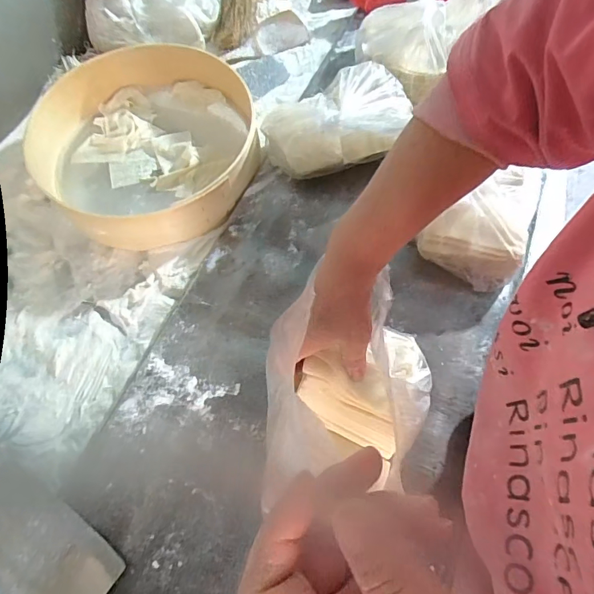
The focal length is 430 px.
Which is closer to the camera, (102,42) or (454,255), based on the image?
(454,255)

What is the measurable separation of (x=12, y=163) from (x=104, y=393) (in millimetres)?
364

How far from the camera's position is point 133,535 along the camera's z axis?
399 mm

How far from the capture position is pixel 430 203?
1.104ft

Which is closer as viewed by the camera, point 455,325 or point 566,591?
point 566,591

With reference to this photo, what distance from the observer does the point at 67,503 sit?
1.384 ft

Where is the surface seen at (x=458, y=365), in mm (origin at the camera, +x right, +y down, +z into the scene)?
(172, 73, 463)

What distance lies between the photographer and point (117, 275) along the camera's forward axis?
558mm

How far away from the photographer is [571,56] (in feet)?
0.767

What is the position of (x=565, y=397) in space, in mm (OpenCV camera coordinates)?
(135, 50, 217)

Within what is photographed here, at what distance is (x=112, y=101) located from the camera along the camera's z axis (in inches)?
25.37

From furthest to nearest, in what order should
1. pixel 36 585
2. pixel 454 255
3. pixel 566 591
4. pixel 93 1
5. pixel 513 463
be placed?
pixel 93 1, pixel 454 255, pixel 36 585, pixel 513 463, pixel 566 591

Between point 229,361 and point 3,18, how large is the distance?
560mm

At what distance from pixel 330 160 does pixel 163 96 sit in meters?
0.295

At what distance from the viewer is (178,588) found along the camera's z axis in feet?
1.250

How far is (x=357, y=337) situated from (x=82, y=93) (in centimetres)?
54.7

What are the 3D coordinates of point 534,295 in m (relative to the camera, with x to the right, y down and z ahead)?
(0.139, -0.001, 0.253)

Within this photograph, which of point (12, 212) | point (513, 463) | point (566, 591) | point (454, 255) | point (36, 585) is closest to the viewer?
point (566, 591)

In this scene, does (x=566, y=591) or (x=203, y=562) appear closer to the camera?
(x=566, y=591)

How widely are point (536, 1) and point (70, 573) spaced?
0.557 meters

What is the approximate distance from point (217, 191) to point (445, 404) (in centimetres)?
35.5

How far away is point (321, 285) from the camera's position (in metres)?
0.349

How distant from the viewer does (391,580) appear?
0.138 m
